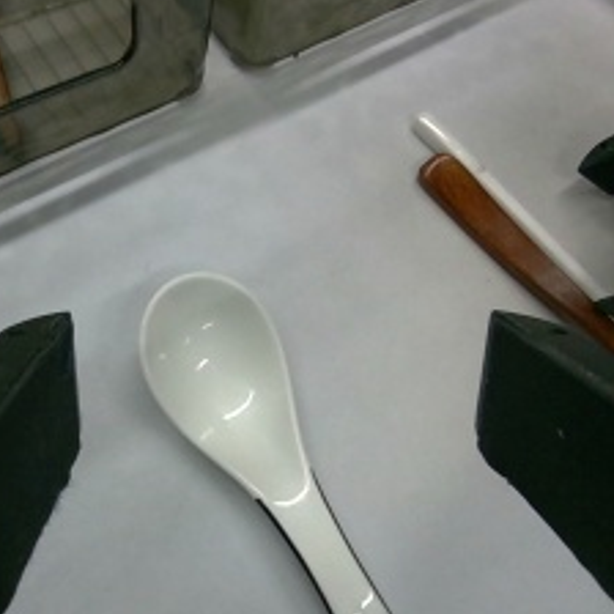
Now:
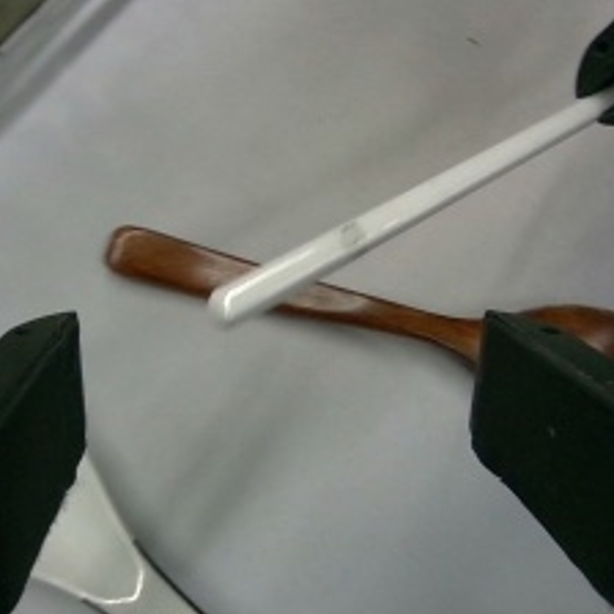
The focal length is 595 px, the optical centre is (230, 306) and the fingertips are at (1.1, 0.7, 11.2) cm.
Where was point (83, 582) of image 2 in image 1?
[259, 480]
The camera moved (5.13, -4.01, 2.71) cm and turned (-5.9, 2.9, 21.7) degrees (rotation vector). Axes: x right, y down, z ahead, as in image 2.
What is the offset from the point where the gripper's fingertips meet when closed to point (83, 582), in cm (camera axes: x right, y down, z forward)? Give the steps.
Same point in image 1: (259, 480)
Lens distortion: small
Corrected for the turn = (259, 480) rotated by (5.9, -2.9, -21.7) degrees = (279, 399)
Shift in x = 279 - 83 = 196 px
Pixels from centre = 279 - 230 = 49 px
Depth = (focal length · move right - pixels from centre · move ahead) / shift = (595 · 5.13 - 49 · 2.71) / 196 = (3052.35 - 132.79) / 196 = 2919.56 / 196 = 14.9 cm
Right of the camera = (x - centre x) · depth / focal length = (83 - 230) · 14.9 / 595 = -3.7 cm
Down from the camera = (y - centre y) · depth / focal length = (582 - 306) · 14.9 / 595 = 6.9 cm
Offset = (right, down, depth) - fingertips = (-3.7, 6.9, 14.9) - (1.1, 0.7, 11.2) = (-4.8, 6.2, 3.7) cm
Between the fingers? no
